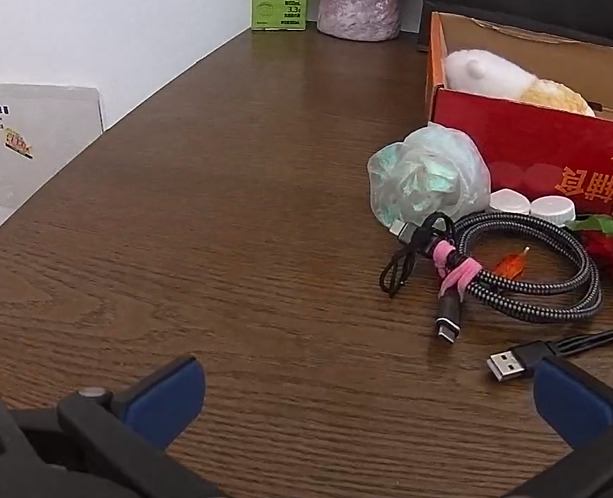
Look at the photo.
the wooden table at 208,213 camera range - 31 centimeters
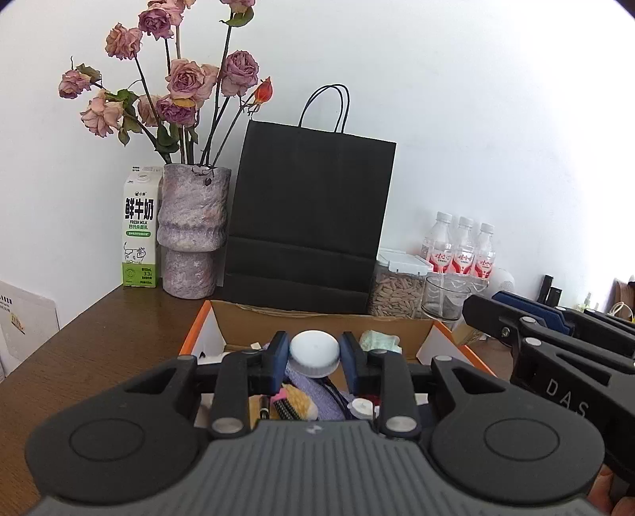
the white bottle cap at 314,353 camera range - 13 centimeters
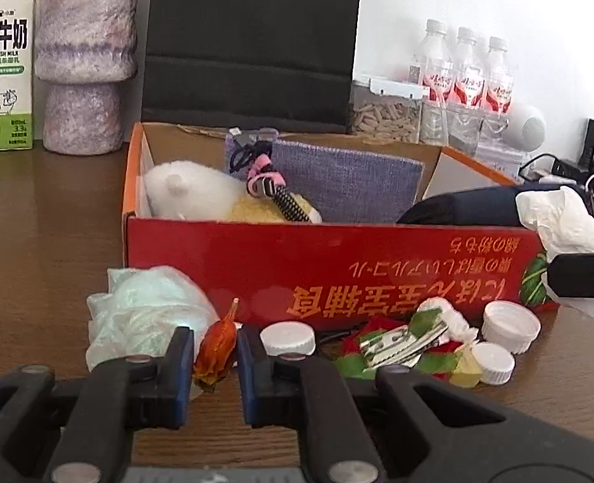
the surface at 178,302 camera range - 19 centimeters
